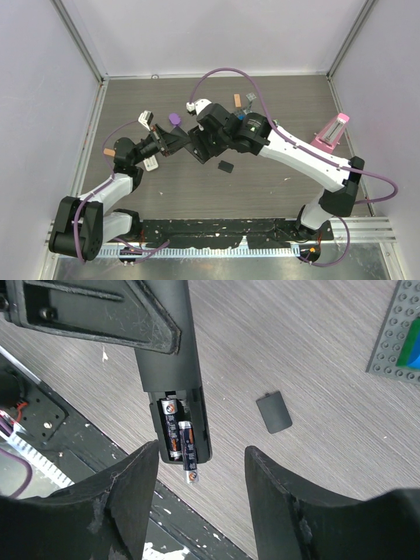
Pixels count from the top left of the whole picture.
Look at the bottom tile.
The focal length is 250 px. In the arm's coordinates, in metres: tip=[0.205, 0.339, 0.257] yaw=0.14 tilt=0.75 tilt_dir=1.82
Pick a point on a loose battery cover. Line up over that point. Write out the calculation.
Loose battery cover: pixel (273, 412)
Going straight down, the gripper lands at: (204, 441)
Offset right in the image: about 0.083 m
Offset up in the image: about 0.000 m
Image right, in the arm's axes = (cos(yaw), sin(yaw)) = (cos(0.14), sin(0.14)) = (0.990, 0.140)
Image up, in the arm's axes = (-sin(yaw), cos(yaw)) = (-0.140, 0.990)
Move = offset right * image right + offset up * image up = 0.083 * (0.990, 0.140) + 0.000 * (-0.140, 0.990) = (0.082, 0.012) m
New position = tip + move = (0.205, 0.339) + (0.082, 0.012) = (0.287, 0.351) m
Length of the move = sqrt(0.082^2 + 0.012^2) = 0.083 m
Lined up already (within 0.02 m)? 0.083 >= 0.02, so no
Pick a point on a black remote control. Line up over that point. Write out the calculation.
Black remote control: pixel (171, 373)
Going straight down, the gripper lands at: (204, 441)
Offset right in the image: about -0.019 m
Offset up in the image: about 0.045 m
Image right, in the arm's axes = (cos(yaw), sin(yaw)) = (cos(0.14), sin(0.14)) = (0.990, 0.140)
Image up, in the arm's axes = (-sin(yaw), cos(yaw)) = (-0.140, 0.990)
Move = offset right * image right + offset up * image up = -0.019 * (0.990, 0.140) + 0.045 * (-0.140, 0.990) = (-0.025, 0.042) m
New position = tip + move = (0.205, 0.339) + (-0.025, 0.042) = (0.180, 0.381) m
Length of the move = sqrt((-0.025)^2 + 0.042^2) = 0.049 m
Lined up already (within 0.02 m)? 0.049 >= 0.02, so no
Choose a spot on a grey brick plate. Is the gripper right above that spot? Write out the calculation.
Grey brick plate: pixel (385, 350)
Going straight down, the gripper lands at: (204, 441)
Offset right in the image: about 0.232 m
Offset up in the image: about 0.091 m
Image right, in the arm's axes = (cos(yaw), sin(yaw)) = (cos(0.14), sin(0.14)) = (0.990, 0.140)
Image up, in the arm's axes = (-sin(yaw), cos(yaw)) = (-0.140, 0.990)
Move = offset right * image right + offset up * image up = 0.232 * (0.990, 0.140) + 0.091 * (-0.140, 0.990) = (0.217, 0.123) m
New position = tip + move = (0.205, 0.339) + (0.217, 0.123) = (0.422, 0.462) m
Length of the move = sqrt(0.217^2 + 0.123^2) = 0.249 m
Lined up (within 0.02 m)? 0.249 >= 0.02, so no
